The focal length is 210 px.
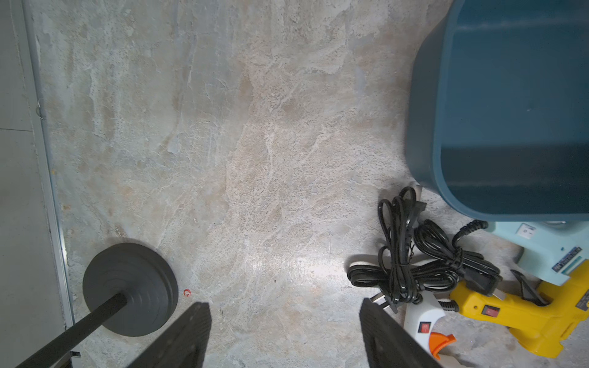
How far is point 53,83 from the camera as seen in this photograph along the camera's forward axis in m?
0.214

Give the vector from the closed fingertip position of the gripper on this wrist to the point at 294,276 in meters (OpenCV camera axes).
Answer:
(0.009, 0.040, 0.144)

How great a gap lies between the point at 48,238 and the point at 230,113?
0.268 metres

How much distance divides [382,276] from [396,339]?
16.4 centimetres

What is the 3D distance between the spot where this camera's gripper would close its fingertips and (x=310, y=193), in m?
0.137

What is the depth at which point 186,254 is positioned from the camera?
24.2 cm

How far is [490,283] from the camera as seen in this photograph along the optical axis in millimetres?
195

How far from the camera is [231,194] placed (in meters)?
0.225

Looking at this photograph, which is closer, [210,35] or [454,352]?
[210,35]

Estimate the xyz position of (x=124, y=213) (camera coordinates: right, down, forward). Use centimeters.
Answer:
(-18.5, 2.2, 23.6)

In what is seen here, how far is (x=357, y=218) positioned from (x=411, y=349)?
0.540 ft

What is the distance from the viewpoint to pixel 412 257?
0.228 m

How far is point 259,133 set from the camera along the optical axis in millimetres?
211

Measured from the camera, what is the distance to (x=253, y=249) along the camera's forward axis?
236 millimetres

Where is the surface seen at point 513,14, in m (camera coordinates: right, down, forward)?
(0.193, -0.143, 0.176)

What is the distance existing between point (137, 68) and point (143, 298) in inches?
9.12

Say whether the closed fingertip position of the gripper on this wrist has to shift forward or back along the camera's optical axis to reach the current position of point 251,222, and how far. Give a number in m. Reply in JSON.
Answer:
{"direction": "forward", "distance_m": 0.135}

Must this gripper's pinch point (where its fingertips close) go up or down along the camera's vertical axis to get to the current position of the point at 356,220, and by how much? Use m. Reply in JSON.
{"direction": "up", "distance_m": 0.022}

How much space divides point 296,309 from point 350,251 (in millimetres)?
94

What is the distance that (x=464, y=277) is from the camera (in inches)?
8.05

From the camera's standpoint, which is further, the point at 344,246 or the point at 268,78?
the point at 344,246

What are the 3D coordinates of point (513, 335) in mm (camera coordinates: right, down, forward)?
(254, 148, 229)

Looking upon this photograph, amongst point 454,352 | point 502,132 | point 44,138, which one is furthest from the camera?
point 454,352

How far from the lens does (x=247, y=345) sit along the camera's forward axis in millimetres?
261

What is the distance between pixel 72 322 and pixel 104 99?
27.6 centimetres

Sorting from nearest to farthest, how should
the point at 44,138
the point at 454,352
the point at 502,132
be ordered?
the point at 502,132, the point at 44,138, the point at 454,352
